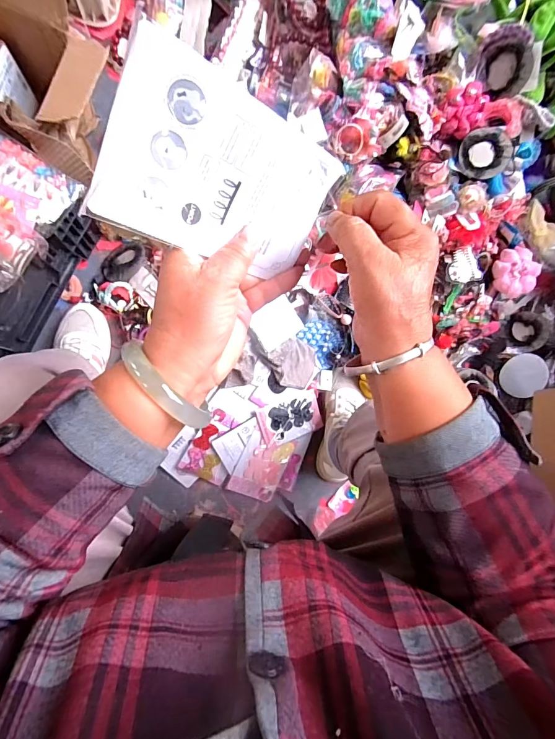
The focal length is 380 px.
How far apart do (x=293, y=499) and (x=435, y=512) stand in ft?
1.819

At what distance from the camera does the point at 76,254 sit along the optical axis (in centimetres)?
69.5

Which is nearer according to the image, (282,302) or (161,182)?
(161,182)

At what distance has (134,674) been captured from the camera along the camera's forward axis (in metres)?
0.186

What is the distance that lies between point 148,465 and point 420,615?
205 millimetres

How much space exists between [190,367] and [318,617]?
0.161m

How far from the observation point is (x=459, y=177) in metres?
0.749

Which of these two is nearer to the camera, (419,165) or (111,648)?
(111,648)

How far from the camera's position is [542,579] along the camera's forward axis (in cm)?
24.0

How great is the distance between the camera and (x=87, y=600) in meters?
0.235

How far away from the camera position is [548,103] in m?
0.779

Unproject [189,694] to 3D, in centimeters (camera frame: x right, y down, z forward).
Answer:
(-4.4, 16.3, 18.8)

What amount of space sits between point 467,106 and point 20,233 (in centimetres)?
78.9

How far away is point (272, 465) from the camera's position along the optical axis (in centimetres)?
76.1

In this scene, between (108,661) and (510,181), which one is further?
(510,181)

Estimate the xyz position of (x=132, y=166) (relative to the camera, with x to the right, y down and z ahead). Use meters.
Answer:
(-0.081, -0.114, 0.211)

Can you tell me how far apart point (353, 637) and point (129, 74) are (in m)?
0.311

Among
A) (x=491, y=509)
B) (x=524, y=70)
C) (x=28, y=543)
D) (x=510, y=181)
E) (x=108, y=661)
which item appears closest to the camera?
(x=108, y=661)

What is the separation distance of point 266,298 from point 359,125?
0.567 meters

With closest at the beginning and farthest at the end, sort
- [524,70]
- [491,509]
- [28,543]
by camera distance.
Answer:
1. [28,543]
2. [491,509]
3. [524,70]

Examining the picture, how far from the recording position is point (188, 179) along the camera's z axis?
8.97 inches

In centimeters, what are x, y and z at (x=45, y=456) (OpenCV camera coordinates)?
(-13.3, 5.0, 21.5)

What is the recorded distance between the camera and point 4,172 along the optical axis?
538mm
